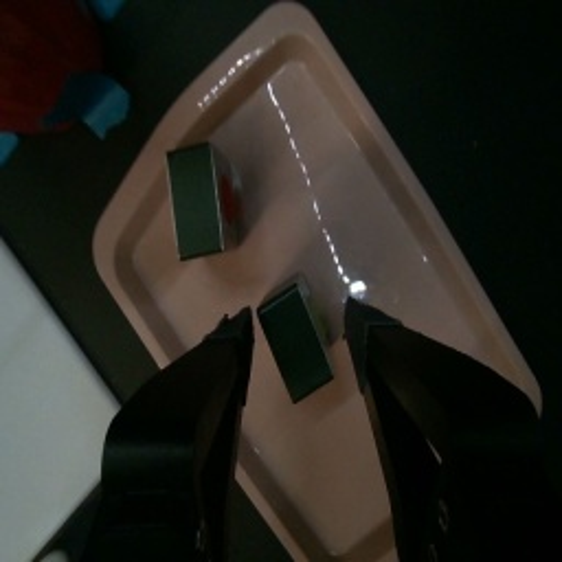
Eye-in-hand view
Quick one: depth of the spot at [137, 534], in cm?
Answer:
6.6
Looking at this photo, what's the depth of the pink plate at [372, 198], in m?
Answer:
0.214
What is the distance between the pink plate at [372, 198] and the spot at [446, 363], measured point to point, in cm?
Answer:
13.7
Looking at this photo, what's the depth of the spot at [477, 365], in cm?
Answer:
8.7
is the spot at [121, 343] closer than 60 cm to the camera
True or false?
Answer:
True
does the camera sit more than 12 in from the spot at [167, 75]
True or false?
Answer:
False
